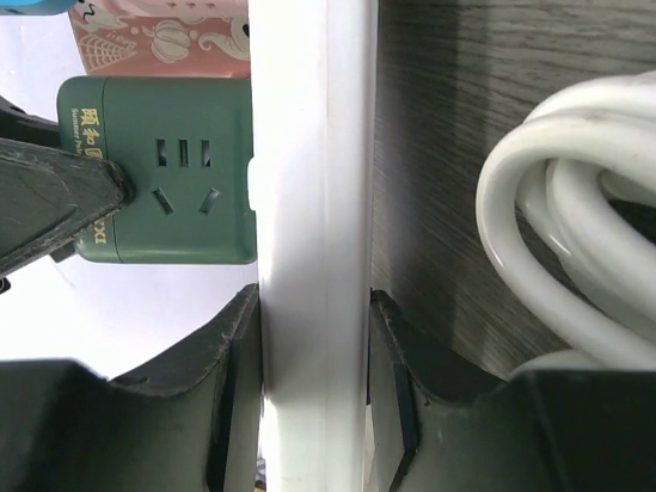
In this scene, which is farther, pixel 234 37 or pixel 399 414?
pixel 234 37

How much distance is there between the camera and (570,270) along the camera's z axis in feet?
0.262

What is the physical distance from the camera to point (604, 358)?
7.1 cm

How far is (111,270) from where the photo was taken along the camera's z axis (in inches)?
21.12

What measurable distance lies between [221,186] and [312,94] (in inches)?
1.93

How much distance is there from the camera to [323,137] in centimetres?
11.1

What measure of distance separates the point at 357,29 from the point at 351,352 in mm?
81

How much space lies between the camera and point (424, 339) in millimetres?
99

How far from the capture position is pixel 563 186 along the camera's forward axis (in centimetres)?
7.3

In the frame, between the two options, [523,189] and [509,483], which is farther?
[523,189]

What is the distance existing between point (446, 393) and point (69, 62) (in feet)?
1.574

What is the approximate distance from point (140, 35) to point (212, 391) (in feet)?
0.801

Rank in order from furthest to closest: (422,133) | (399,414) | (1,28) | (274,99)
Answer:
(1,28) > (422,133) > (274,99) > (399,414)

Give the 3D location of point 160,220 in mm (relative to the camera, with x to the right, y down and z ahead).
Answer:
(-53, -8, 147)

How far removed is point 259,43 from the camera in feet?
0.348

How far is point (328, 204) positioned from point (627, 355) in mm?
69

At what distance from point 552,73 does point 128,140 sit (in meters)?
0.117

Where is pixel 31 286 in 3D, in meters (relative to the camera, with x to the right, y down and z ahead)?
(-0.329, 0.044, 0.515)

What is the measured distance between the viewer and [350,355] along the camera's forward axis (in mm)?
126

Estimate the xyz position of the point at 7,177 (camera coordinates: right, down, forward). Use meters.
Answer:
(-0.088, -0.019, 0.128)

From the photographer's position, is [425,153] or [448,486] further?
[425,153]

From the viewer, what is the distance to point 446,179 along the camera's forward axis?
5.87 inches

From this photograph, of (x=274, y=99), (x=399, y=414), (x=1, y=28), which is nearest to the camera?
(x=399, y=414)
